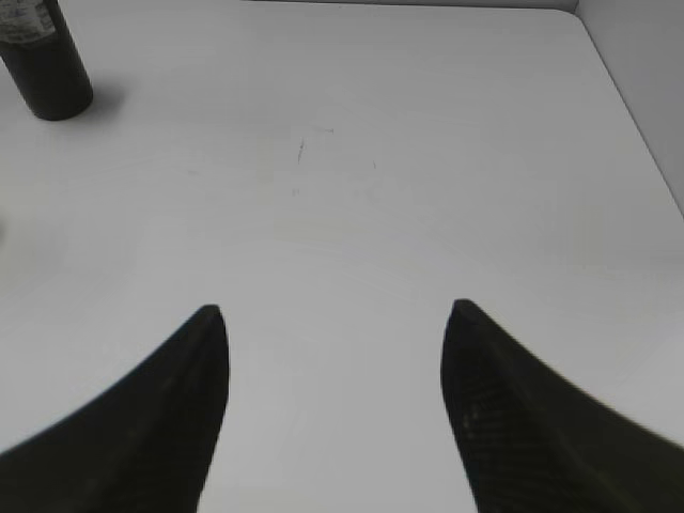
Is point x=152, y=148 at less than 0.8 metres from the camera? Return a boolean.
True
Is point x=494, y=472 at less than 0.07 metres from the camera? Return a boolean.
False
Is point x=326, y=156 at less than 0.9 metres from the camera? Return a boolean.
True
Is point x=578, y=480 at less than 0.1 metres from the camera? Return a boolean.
True
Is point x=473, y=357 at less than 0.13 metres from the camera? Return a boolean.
True
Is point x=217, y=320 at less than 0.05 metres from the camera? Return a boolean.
False
